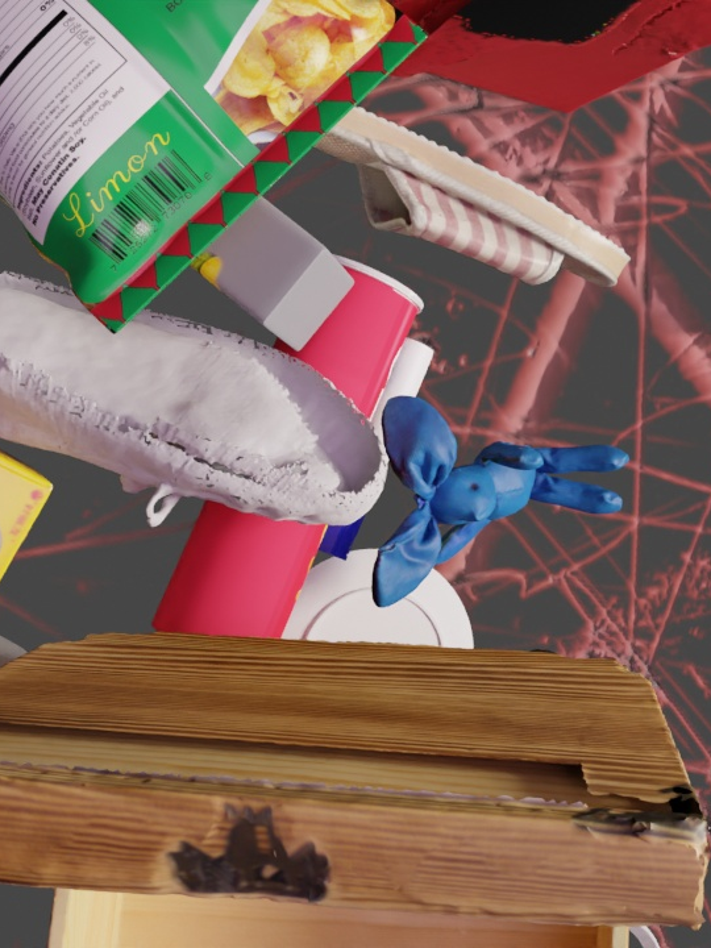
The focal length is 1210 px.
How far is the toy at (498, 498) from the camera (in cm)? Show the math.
Edge pixels: (388, 458), (627, 458)
True size ≈ 14.0 cm
Size in the image = 627 − 388 = 239 px
Depth = focal length × true size ÷ size in the image = 1210 × 14.0 ÷ 239 = 70.9 cm
